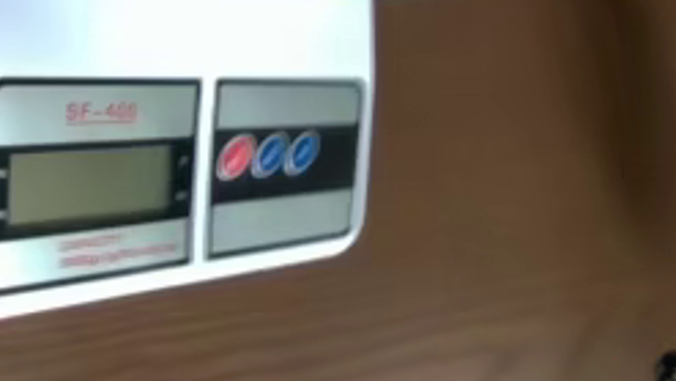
Suppose a robot must pull the display, not push it, so it lines up with the image centre. Which side of the display should the gripper hold, left or right?
Right.
If this photo were rotated 180 degrees, would the scale at <157, 72> end up left of centre?
No.
Suppose you trimmed away the left half of the picture. Would most of the display remain?
No.
